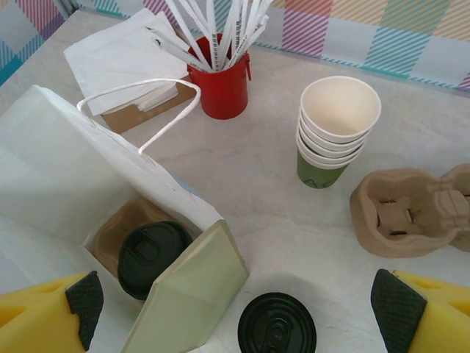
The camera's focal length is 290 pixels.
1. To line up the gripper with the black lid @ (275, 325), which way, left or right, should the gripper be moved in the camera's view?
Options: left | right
right
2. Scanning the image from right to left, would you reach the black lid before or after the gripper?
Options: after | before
before
